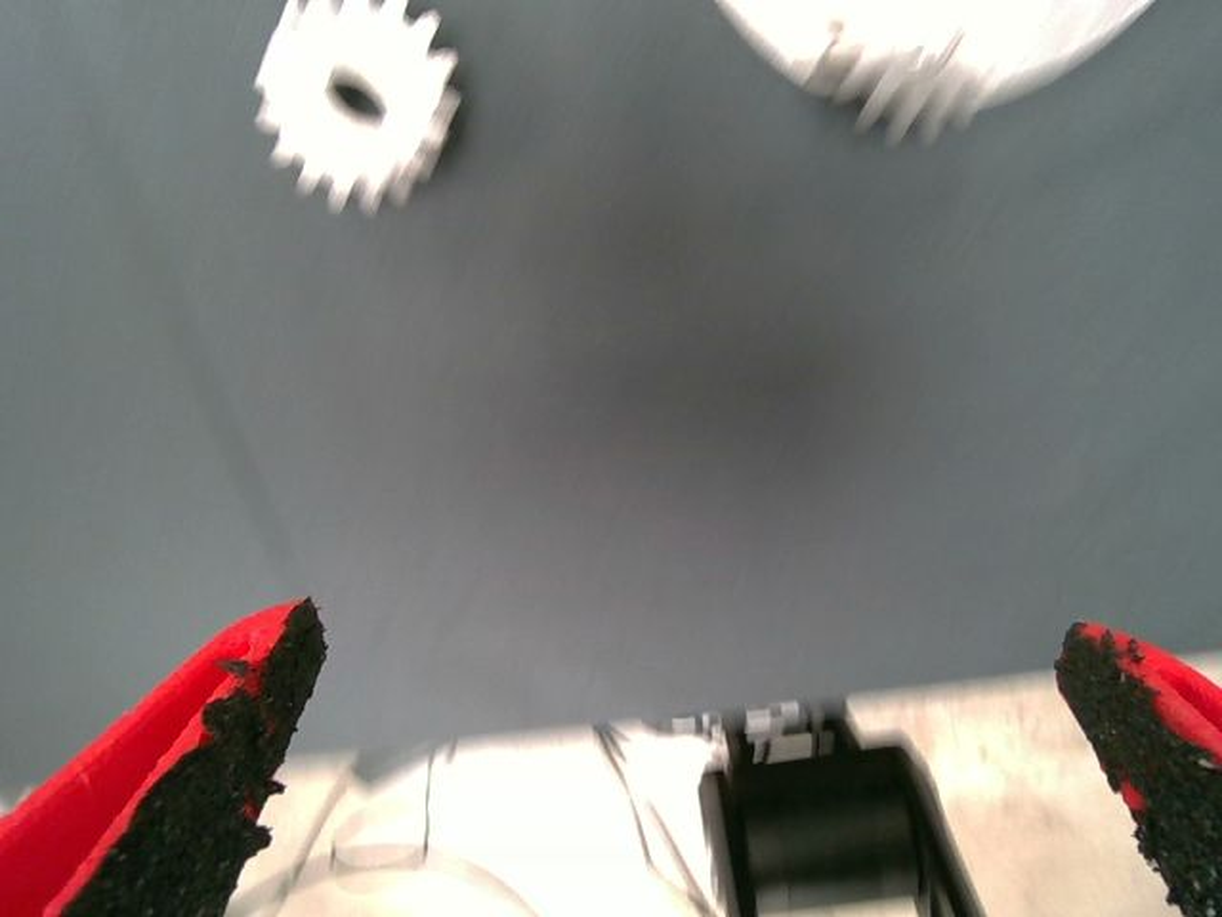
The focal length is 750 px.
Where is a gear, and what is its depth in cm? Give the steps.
Location: (354, 81)
Endpoints: (262, 106), (455, 106)
Span in the image = 455 - 262 = 193 px
Physical span: about 4.9 cm
Depth = focal length * physical span / span in the image = 750 * 4.9 / 193 = 19.0 cm
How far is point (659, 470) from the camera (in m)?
0.251
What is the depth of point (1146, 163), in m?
0.207
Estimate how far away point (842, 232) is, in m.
0.213
